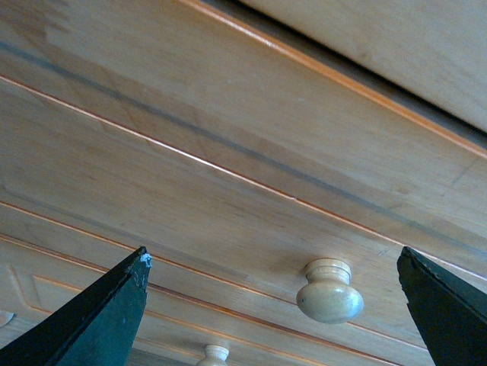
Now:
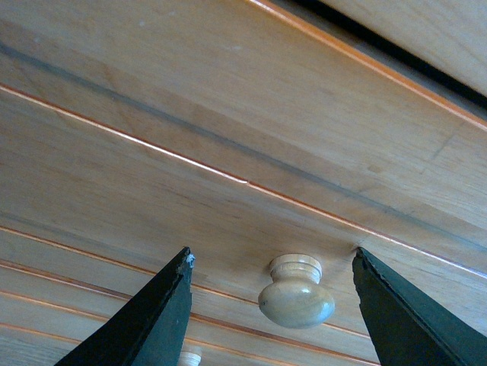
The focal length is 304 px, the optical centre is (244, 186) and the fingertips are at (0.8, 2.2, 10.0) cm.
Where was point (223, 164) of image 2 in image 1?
[276, 183]
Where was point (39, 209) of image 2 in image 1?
[112, 214]
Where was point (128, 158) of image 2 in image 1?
[197, 176]
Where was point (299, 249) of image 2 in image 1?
[333, 255]
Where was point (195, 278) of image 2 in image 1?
[235, 278]
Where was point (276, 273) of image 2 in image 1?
[312, 275]
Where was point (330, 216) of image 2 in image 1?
[362, 227]
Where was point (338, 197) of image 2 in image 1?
[371, 212]
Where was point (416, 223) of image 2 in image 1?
[437, 236]
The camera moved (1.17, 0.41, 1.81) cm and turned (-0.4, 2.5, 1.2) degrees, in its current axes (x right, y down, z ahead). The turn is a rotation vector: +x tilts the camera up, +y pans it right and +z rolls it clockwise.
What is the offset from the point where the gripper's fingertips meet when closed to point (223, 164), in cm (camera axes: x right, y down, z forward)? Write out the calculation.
Match in image 1: (276, 183)
Lens distortion: small
Corrected for the turn = (276, 183) rotated by (0.4, -2.5, -1.2) degrees = (263, 180)
Parallax in x = 263 - 223 = 40 px
Pixels from centre = 263 - 244 = 19 px
Depth = (focal length * move right - pixels from centre * move ahead) / parallax = (304 * 1.17 - 19 * 1.81) / 40 = (355.68 - 34.39) / 40 = 321.29 / 40 = 8.0 cm
Right of the camera = (x - centre x) * depth / focal length = (223 - 244) * 8.0 / 304 = -0.6 cm
Down from the camera = (y - centre y) * depth / focal length = (164 - 186) * 8.0 / 304 = -0.6 cm
Offset = (right, down, depth) - fingertips = (-0.6, -0.6, 8.0) - (0.8, 2.2, 10.0) = (-1.4, -2.8, -2.0) cm
If I closed now, would that point be between the fingertips? no
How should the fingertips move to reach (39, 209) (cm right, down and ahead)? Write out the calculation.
Match in image 1: (112, 214)
Lens distortion: small
Corrected for the turn = (112, 214) rotated by (0.4, -2.5, -1.2) degrees = (97, 215)
Parallax in x = 97 - 39 = 58 px
Pixels from centre = 97 - 244 = -147 px
Depth = (focal length * move right - pixels from centre * move ahead) / parallax = (304 * 1.17 - (-147) * 1.81) / 58 = (355.68 - (-266.07)) / 58 = 621.75 / 58 = 10.7 cm
Right of the camera = (x - centre x) * depth / focal length = (39 - 244) * 10.7 / 304 = -7.2 cm
Down from the camera = (y - centre y) * depth / focal length = (209 - 186) * 10.7 / 304 = 0.8 cm
Offset = (right, down, depth) - fingertips = (-7.2, 0.8, 10.7) - (0.8, 2.2, 10.0) = (-8.0, -1.4, 0.7) cm
If I closed now, would that point be between the fingertips? no
